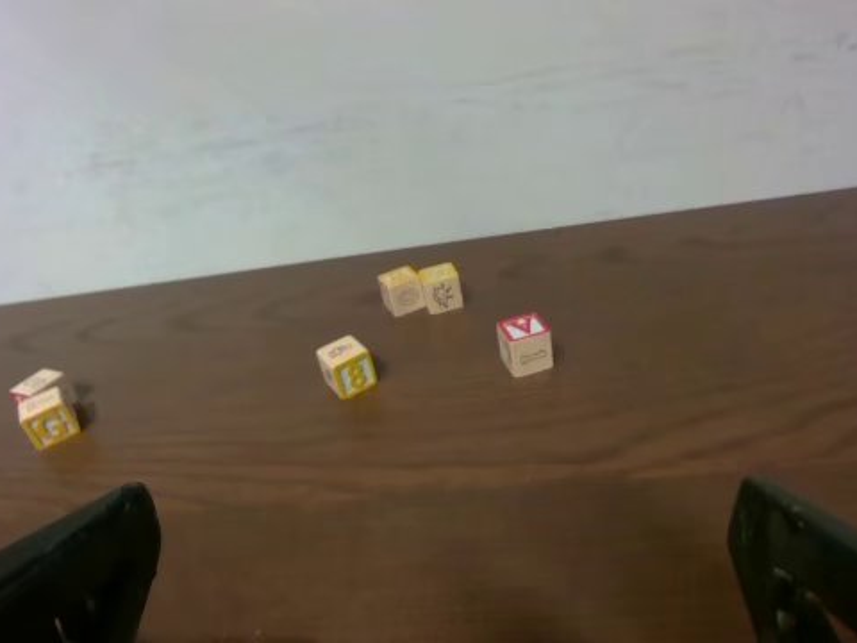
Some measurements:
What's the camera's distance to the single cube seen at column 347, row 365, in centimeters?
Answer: That's 40.2 cm.
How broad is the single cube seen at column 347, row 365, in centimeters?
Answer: My estimate is 3.8 cm.
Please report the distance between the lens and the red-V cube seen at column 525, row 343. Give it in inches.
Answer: Its depth is about 15.3 in.
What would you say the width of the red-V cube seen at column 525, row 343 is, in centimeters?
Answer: Somewhere near 3.4 cm.
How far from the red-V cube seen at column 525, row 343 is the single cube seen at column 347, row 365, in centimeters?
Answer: It's about 12.3 cm.
